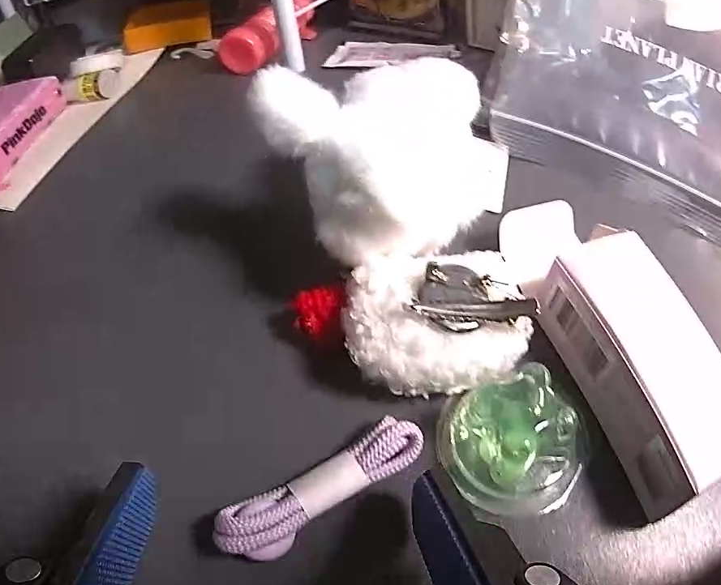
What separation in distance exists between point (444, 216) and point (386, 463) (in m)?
0.073

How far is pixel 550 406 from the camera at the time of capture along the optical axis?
0.446 feet

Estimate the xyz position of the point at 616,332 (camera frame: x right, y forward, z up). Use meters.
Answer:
(0.076, 0.132, -0.010)

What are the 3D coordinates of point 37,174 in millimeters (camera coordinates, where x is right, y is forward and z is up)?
(-196, 258, 80)

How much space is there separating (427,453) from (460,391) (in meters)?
0.021

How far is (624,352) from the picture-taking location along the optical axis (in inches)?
5.07

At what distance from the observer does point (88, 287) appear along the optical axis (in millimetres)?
193

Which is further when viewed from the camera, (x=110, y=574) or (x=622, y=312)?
(x=622, y=312)

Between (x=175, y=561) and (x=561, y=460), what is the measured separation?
11.4cm

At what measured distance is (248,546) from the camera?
0.116m

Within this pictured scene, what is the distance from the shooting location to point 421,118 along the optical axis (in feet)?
0.507

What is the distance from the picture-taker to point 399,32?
0.330 meters

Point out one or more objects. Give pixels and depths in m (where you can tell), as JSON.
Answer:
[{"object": "dark worktop", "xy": [117, 364], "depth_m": 0.166}, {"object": "pale box", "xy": [652, 364], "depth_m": 0.125}, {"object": "white plush toy", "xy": [392, 185], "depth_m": 0.137}, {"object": "red tuft", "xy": [315, 311], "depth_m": 0.159}, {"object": "clear zip bag", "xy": [709, 96]}, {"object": "coiled lilac cable", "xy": [319, 489]}]

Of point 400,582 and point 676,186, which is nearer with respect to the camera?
point 400,582

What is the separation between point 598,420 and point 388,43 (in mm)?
283

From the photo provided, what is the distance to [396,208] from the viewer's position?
139 mm

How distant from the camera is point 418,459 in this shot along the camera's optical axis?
139mm

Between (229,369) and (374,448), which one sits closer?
(374,448)
